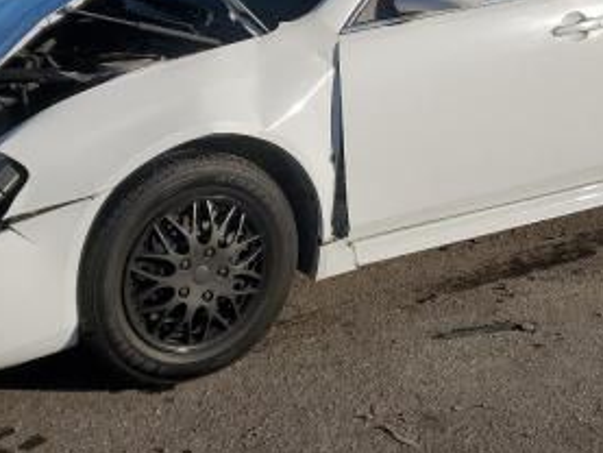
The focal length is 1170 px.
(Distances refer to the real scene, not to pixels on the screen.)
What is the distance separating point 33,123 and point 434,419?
139cm

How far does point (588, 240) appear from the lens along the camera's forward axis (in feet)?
15.3

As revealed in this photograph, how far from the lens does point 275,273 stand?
361 centimetres

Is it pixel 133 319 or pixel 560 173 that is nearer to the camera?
pixel 133 319

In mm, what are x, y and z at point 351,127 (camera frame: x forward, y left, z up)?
(3664, -157, 310)

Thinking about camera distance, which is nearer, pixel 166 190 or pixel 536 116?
pixel 166 190

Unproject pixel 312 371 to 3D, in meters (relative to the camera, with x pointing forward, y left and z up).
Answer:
(3.67, -0.03, -0.44)

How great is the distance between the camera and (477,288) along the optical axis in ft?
13.9

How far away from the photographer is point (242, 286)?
3.58 meters

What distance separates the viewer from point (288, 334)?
3.92m

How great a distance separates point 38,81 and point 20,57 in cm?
19

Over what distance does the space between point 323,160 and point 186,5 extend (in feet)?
2.34

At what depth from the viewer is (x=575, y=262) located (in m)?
4.46

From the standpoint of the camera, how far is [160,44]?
11.8ft

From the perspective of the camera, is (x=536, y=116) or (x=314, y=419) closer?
(x=314, y=419)

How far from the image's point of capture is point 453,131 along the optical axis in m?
3.83

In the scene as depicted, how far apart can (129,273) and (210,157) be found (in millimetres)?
403

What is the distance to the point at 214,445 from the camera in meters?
3.27

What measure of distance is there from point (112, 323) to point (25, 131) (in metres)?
0.59

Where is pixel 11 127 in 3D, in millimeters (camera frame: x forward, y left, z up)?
(3298, 809, 278)

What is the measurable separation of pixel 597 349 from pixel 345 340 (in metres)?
0.81
